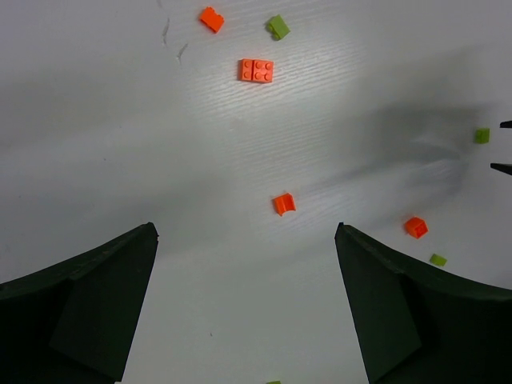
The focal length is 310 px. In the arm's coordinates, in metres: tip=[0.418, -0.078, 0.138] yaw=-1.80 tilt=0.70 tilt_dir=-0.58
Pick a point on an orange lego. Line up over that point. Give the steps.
Orange lego: at (210, 18)
Going straight down, the gripper lands at: (209, 182)
Offset right in the picture ≈ 0.004 m
Offset up in the picture ≈ 0.126 m
Picture right, in the arm's axes = (cos(yaw), sin(yaw)) = (cos(-1.80), sin(-1.80)) = (-0.227, -0.974)
Picture up, in the arm's axes = (-sin(yaw), cos(yaw)) = (0.974, -0.227)
Move = offset right × picture right + offset up × picture up = 0.004 × (-0.227, -0.974) + 0.126 × (0.974, -0.227) = (0.122, -0.032) m
New position = tip + move = (0.418, -0.078) + (0.122, -0.032) = (0.540, -0.110) m
Distance to move = √(0.122² + (-0.032)²) = 0.126 m
Lined up already (within 0.02 m)? 0.126 ≥ 0.02, so no
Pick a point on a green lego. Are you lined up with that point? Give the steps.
Green lego: at (276, 26)
Going straight down, the gripper lands at: (209, 182)
Offset right in the picture ≈ 0.056 m
Offset up in the picture ≈ 0.125 m
Picture right, in the arm's axes = (cos(yaw), sin(yaw)) = (cos(-1.80), sin(-1.80)) = (-0.227, -0.974)
Picture up, in the arm's axes = (-sin(yaw), cos(yaw)) = (0.974, -0.227)
Move = offset right × picture right + offset up × picture up = 0.056 × (-0.227, -0.974) + 0.125 × (0.974, -0.227) = (0.109, -0.083) m
New position = tip + move = (0.418, -0.078) + (0.109, -0.083) = (0.527, -0.161) m
Distance to move = √(0.109² + (-0.083)²) = 0.137 m
Lined up (within 0.02 m)? 0.137 ≥ 0.02, so no
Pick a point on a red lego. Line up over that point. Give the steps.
Red lego: at (257, 71)
Going straight down, the gripper lands at: (209, 182)
Offset right in the picture ≈ 0.040 m
Offset up in the picture ≈ 0.089 m
Picture right, in the arm's axes = (cos(yaw), sin(yaw)) = (cos(-1.80), sin(-1.80)) = (-0.227, -0.974)
Picture up, in the arm's axes = (-sin(yaw), cos(yaw)) = (0.974, -0.227)
Move = offset right × picture right + offset up × picture up = 0.040 × (-0.227, -0.974) + 0.089 × (0.974, -0.227) = (0.078, -0.059) m
New position = tip + move = (0.418, -0.078) + (0.078, -0.059) = (0.496, -0.137) m
Distance to move = √(0.078² + (-0.059)²) = 0.098 m
Lined up already (within 0.02 m)? 0.098 ≥ 0.02, so no
